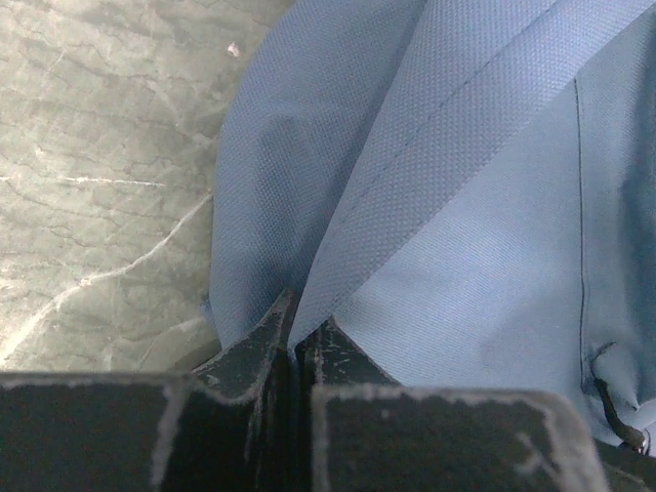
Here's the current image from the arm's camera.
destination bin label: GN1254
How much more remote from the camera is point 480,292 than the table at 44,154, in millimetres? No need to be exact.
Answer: 83
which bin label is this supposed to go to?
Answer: it should go to the bin labelled GN1254.
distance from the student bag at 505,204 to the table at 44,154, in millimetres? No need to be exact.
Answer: 190
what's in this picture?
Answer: a close-up of blue fabric with stitched seams, pinched between dark gripper jaws over a grey-green marbled surface.
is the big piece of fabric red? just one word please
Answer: blue
